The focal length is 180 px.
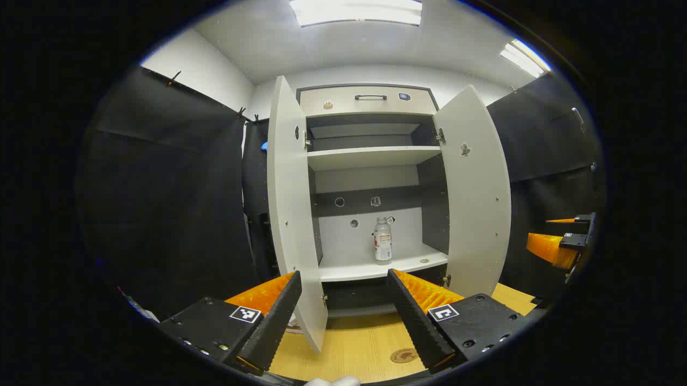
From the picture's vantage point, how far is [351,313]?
47.5 centimetres

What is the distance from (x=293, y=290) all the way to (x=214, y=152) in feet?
3.195

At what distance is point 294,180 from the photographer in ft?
1.150

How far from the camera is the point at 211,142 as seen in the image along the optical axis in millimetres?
702

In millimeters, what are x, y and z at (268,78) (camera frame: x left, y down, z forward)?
(889, -1554, 1487)

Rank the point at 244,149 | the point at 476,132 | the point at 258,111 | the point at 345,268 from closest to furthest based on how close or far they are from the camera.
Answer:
1. the point at 476,132
2. the point at 345,268
3. the point at 244,149
4. the point at 258,111

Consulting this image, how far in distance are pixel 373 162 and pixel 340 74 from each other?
1569mm

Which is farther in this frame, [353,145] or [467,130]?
[353,145]

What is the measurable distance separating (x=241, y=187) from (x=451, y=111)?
116.7 centimetres

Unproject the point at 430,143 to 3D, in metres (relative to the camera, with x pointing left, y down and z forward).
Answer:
(-0.329, -0.214, 0.574)

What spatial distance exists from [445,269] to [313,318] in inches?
18.90

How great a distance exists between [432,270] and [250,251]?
1074 millimetres

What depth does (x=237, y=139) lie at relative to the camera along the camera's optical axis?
916 millimetres

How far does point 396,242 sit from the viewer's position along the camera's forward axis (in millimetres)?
737

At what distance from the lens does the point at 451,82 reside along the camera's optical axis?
1.486 m

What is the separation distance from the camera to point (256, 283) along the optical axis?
95.5 centimetres

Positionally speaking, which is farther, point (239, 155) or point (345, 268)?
point (239, 155)

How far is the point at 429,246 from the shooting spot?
0.656 meters

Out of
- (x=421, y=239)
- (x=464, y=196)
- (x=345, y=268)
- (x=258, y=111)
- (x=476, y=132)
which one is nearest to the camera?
(x=476, y=132)

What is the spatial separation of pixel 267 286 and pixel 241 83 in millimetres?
2097

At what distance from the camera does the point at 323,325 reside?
1.244 feet

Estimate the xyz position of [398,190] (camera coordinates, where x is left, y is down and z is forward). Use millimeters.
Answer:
(-248, -11, 747)

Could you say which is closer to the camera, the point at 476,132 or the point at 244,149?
the point at 476,132
